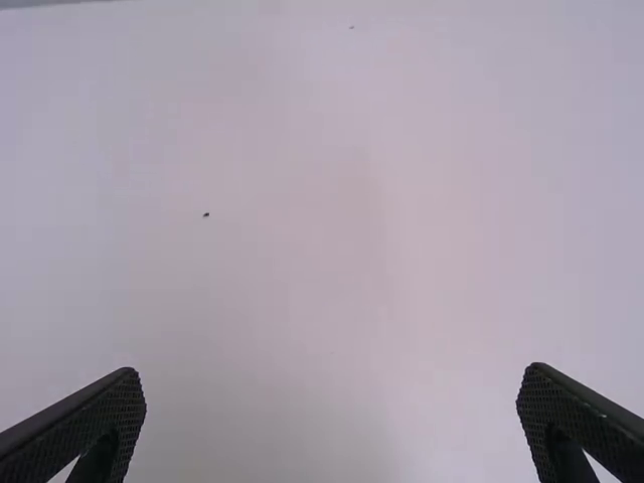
Along the camera's viewing axis, point x=624, y=323 is 7.9 in out.
Depth-wise, of point x=542, y=93 and point x=130, y=375, the nearer is point x=130, y=375.
The depth of point x=304, y=292 is 7.6 in.
The photo places point x=503, y=135 at a depth of 9.7 in.
Point x=562, y=54 is at a depth of 11.3 in.
